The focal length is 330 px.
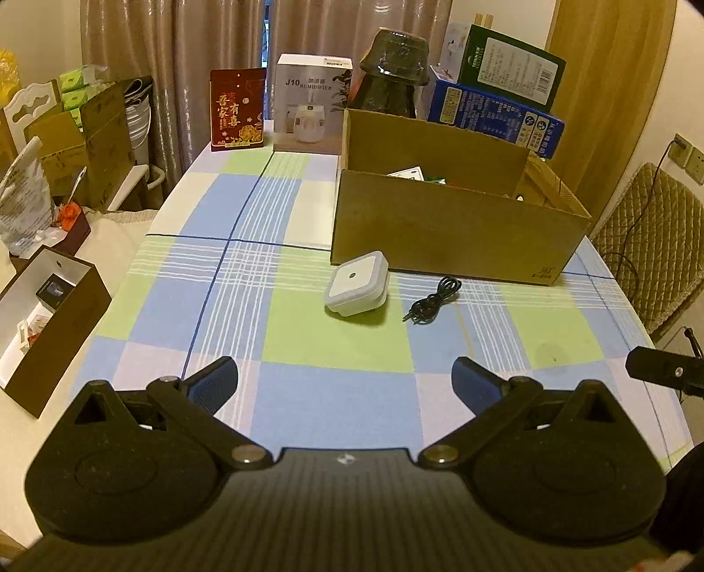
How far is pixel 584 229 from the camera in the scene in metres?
0.346

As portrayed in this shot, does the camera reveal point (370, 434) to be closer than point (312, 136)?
Yes

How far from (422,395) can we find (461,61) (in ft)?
1.806

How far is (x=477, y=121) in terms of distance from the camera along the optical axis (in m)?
0.539

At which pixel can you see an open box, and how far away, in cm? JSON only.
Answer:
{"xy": [452, 233], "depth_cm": 36.0}

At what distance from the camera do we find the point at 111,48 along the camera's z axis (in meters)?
1.027

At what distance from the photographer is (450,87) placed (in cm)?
50.2

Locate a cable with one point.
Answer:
(433,299)

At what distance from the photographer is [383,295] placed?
1.049 feet

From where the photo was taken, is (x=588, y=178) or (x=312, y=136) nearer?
(x=312, y=136)

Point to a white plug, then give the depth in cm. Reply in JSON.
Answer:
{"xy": [357, 286], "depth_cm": 31.8}

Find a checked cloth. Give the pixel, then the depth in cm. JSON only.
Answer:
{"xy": [334, 395], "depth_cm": 28.1}

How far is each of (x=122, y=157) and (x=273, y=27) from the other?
0.855 m

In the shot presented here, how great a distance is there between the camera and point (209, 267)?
1.215 ft

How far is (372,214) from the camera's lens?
34.5cm

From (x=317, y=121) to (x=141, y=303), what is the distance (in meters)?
0.439

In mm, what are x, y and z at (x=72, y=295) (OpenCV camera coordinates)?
(-544, 32, 484)

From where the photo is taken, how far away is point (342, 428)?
25.9 centimetres

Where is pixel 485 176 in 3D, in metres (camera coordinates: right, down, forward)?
(0.247, -0.184, 0.525)

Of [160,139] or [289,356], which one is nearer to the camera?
[289,356]

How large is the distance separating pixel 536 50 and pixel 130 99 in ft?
4.664
